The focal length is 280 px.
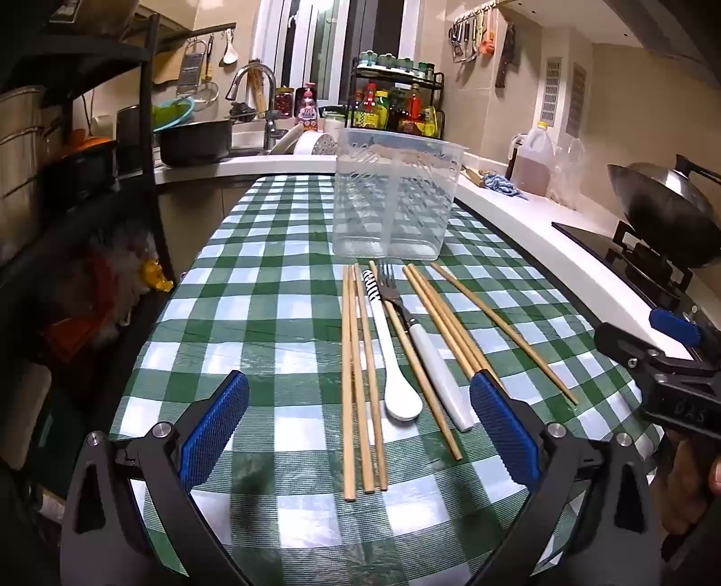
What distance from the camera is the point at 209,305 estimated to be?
0.758 ft

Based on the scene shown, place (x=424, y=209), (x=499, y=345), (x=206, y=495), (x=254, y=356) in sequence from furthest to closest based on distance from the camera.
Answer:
(x=424, y=209) → (x=499, y=345) → (x=254, y=356) → (x=206, y=495)

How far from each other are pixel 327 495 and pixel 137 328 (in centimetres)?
75.8

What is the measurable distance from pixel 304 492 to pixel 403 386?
0.095m

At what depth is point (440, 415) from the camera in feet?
0.531

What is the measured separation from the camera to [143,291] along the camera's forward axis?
679 millimetres

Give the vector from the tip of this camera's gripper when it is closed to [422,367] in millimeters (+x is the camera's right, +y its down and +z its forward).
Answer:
(46, 21, 70)

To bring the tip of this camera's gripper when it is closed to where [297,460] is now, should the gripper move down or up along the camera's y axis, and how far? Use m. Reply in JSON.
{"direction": "down", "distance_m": 0.060}

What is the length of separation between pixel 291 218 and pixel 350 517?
0.409m

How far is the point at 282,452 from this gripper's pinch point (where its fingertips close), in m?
0.073

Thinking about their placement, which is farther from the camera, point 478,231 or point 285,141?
point 285,141

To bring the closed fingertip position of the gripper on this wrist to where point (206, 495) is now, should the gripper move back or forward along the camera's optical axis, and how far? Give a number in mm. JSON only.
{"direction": "back", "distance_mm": 27}

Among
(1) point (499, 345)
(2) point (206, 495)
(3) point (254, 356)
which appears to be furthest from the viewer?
(1) point (499, 345)

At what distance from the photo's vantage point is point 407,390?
0.569ft

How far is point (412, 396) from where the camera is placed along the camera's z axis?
0.548ft

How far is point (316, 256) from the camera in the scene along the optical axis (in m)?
0.327

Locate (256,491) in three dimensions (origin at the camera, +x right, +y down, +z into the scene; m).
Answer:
(-0.057, 0.107, 0.114)

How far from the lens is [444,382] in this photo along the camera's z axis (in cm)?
18.0

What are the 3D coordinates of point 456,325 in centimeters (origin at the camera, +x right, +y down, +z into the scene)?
(8.7, 3.0, 24.2)

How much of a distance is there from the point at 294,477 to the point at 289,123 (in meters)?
1.297

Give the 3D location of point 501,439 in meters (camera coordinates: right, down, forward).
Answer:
(0.048, 0.050, 0.076)

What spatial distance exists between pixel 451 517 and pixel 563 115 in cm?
107.3

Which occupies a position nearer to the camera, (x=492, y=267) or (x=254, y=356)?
(x=254, y=356)

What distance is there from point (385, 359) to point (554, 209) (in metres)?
0.675

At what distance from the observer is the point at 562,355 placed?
22.0 centimetres

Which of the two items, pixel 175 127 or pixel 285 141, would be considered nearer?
pixel 175 127

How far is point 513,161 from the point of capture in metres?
0.760
